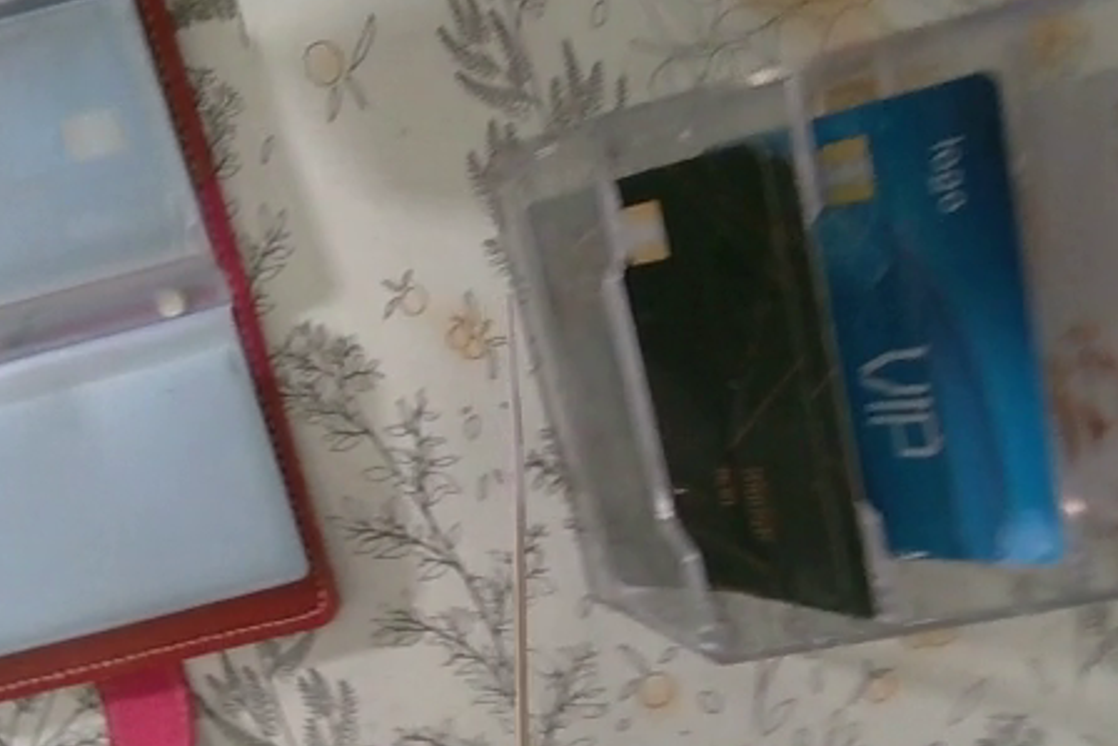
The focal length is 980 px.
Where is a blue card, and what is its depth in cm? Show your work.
Pixel: (917, 228)
Opposite edges: (897, 94), (967, 558)
Size in the image = √((967 - 897)² + (558 - 94)²) = 469 px
Real size ≈ 8.3 cm
Distance from the camera = focal length × real size / size in the image = 980 × 8.3 / 469 = 17.3 cm
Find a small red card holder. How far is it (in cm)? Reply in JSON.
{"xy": [136, 659], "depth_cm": 22.2}
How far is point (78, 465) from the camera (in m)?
0.21
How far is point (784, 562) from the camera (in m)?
0.18
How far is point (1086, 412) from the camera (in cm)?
17.5
